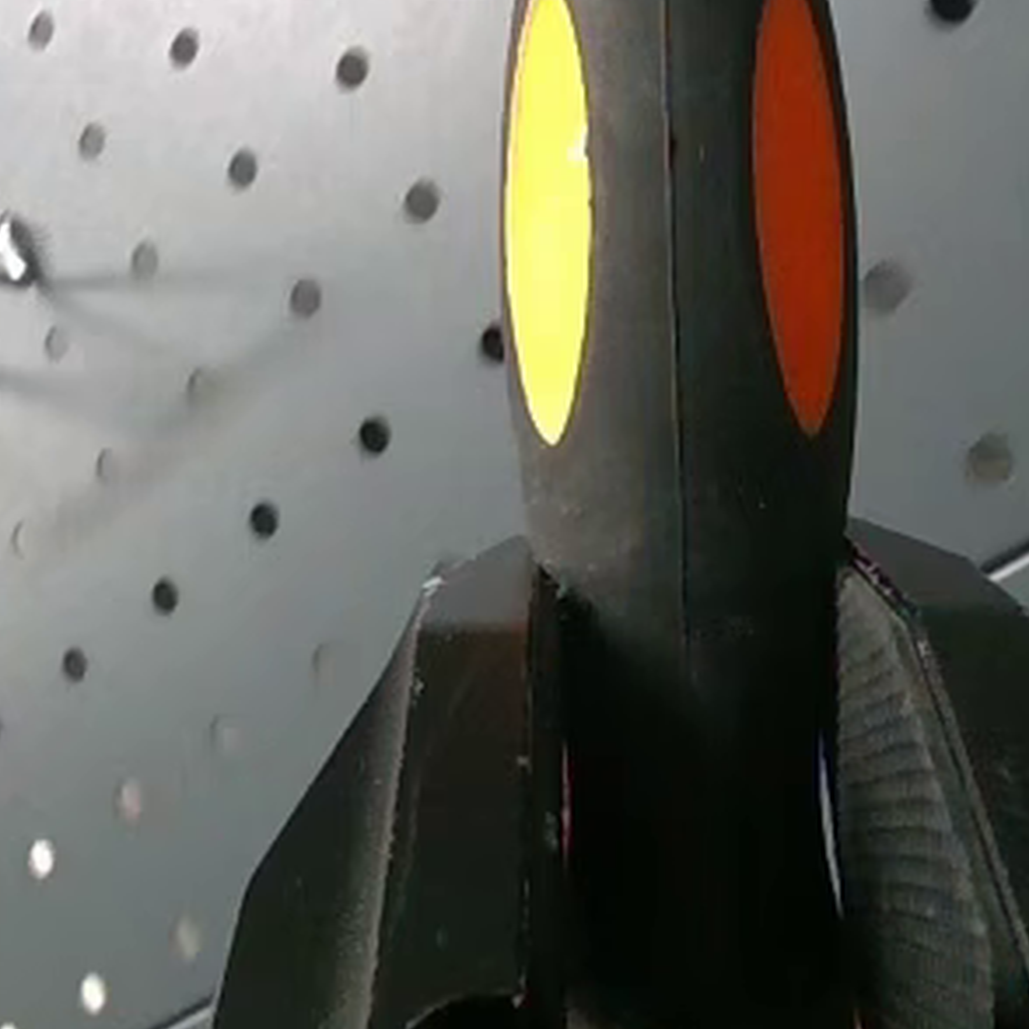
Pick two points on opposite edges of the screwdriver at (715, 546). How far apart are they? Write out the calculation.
Actual size ≈ 1.9 cm
Edge pixels: (537, 555), (841, 540)
Apparent size = sqrt((841 - 537)^2 + (555 - 540)^2) = 304 px
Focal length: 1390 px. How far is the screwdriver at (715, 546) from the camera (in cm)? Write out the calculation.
Distance = focal length * actual size / apparent size = 1390 * 1.9 / 304 = 8.7 cm
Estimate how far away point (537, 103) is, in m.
0.09
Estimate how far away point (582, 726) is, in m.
0.08
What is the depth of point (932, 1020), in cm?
6.7
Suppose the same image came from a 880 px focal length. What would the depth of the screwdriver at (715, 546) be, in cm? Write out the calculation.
Distance = focal length * actual size / apparent size = 880 * 1.9 / 304 = 5.5 cm
